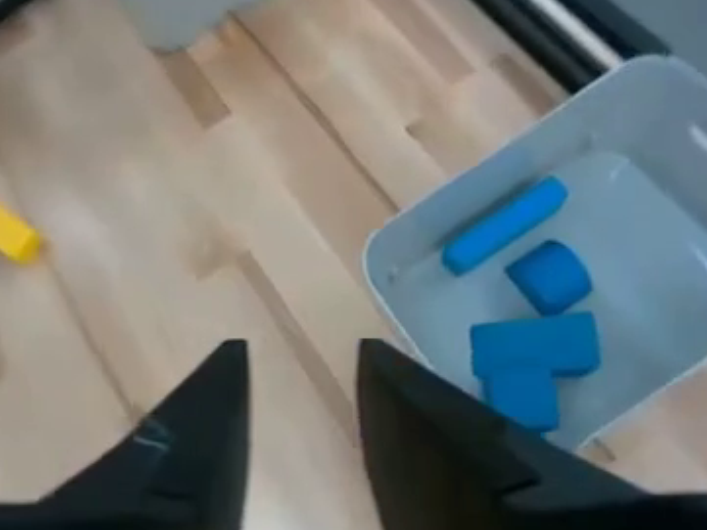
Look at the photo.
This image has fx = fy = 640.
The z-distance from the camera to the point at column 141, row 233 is 42.0 centimeters.
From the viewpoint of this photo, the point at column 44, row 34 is 48.5 centimeters away.
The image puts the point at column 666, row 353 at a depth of 37.5 centimeters.
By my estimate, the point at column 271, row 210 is 42.1 centimeters from the camera.
